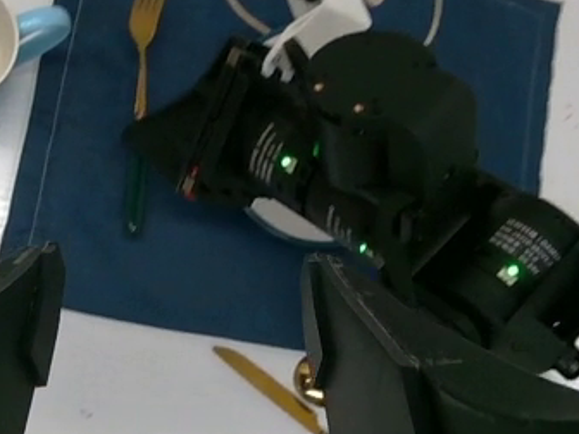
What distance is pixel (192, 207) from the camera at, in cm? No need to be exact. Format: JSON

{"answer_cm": 51}

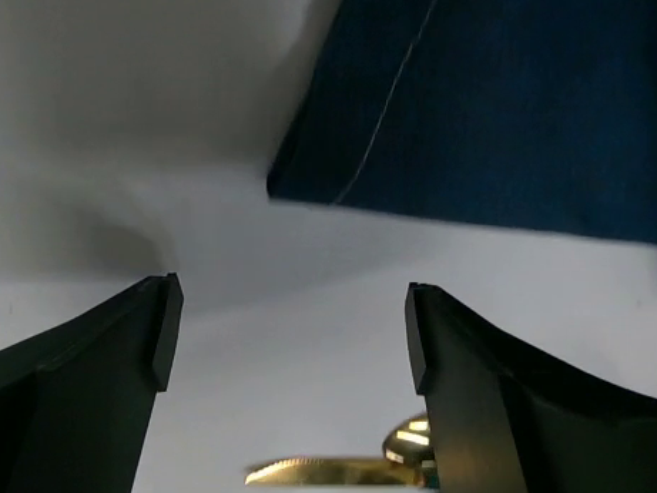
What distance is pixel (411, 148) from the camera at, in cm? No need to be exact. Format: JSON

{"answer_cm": 15}

